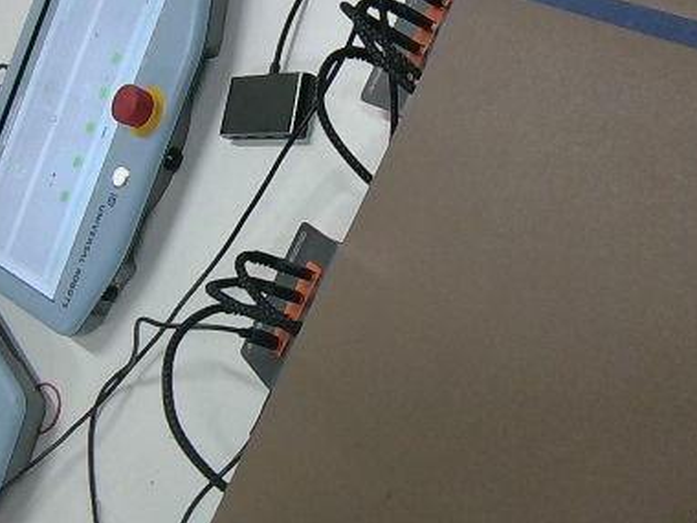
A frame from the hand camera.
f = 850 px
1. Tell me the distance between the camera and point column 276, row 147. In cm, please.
The depth at point column 276, row 147 is 57.9 centimeters.
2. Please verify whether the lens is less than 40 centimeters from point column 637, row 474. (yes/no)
Yes
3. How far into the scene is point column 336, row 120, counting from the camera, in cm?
Point column 336, row 120 sits 54.6 centimeters from the camera.
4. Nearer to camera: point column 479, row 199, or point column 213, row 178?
Of the two, point column 479, row 199 and point column 213, row 178, the one nearest the camera is point column 479, row 199.
